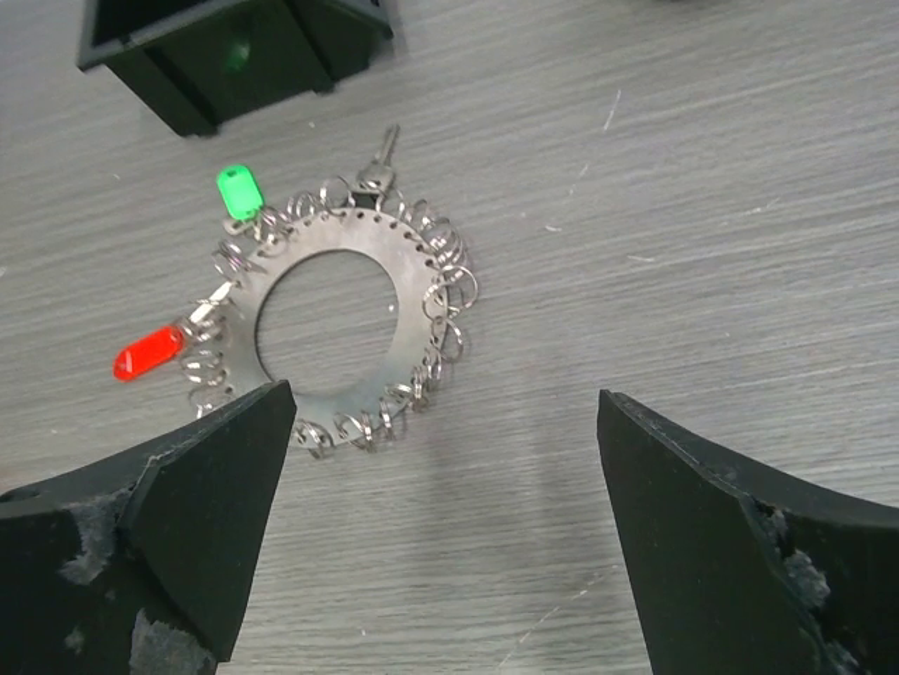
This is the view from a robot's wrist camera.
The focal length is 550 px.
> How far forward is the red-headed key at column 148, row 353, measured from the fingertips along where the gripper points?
116 millimetres
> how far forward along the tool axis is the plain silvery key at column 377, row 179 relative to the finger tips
200 millimetres
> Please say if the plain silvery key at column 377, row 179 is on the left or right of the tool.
Left
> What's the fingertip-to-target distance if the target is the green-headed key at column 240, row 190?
261 millimetres
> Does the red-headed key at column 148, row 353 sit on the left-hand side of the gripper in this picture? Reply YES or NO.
YES
